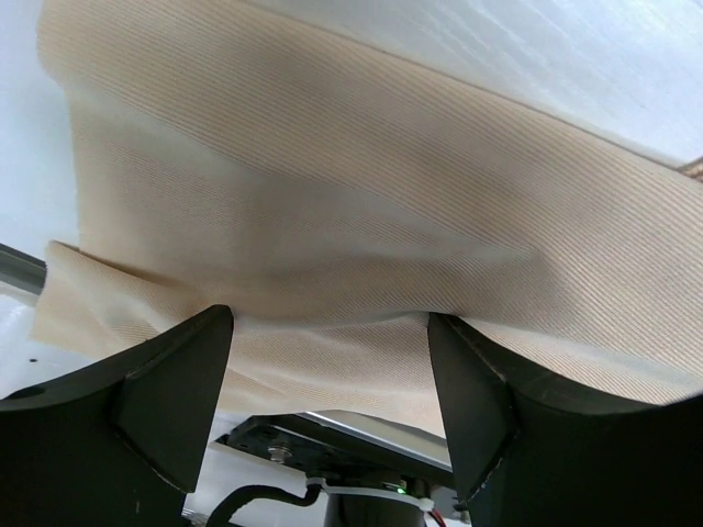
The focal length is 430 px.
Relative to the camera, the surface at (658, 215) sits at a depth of 9.3 centimetres.
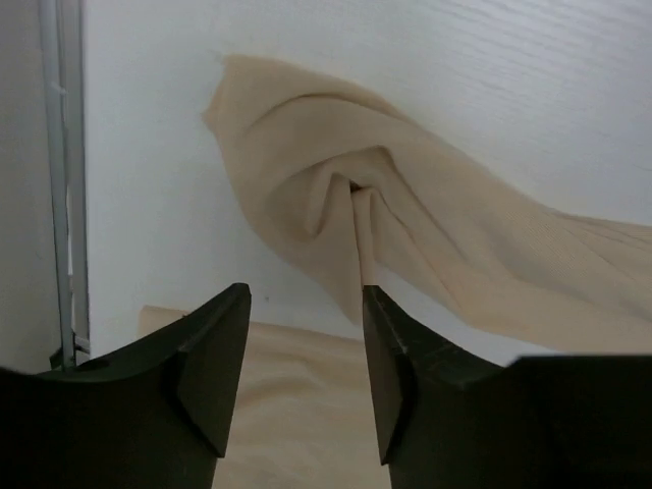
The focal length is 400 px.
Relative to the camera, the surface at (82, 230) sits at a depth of 29.5 centimetres.
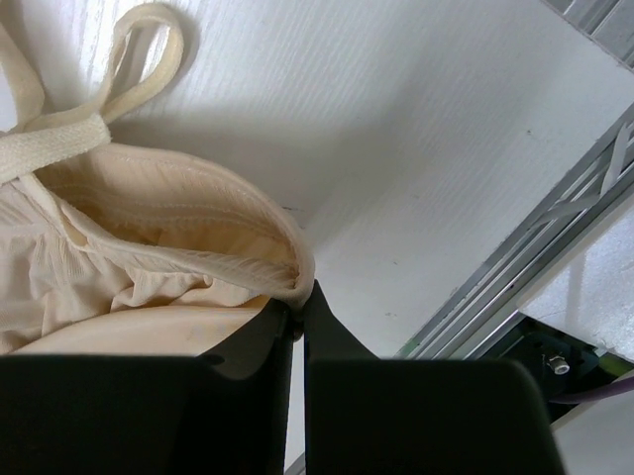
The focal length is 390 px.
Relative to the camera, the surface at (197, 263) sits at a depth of 15.8 centimetres.
